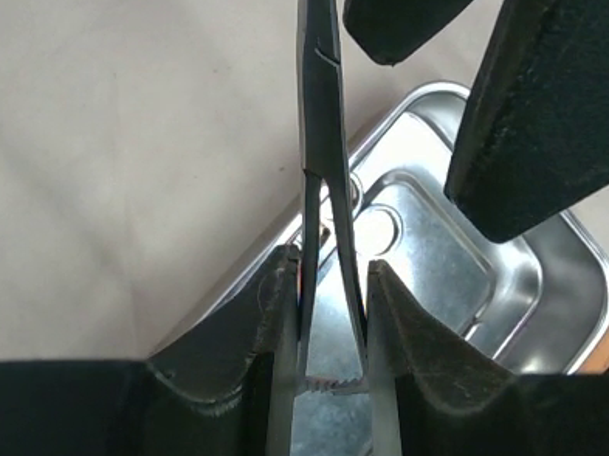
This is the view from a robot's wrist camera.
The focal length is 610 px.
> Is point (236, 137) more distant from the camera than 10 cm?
Yep.
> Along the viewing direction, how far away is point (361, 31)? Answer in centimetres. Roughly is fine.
10 cm.
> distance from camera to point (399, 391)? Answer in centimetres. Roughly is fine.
7 cm.
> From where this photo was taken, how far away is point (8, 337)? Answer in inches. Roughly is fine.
10 in.
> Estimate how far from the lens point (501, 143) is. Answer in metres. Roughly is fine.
0.06 m.
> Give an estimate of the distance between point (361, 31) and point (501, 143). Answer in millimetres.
45 mm.
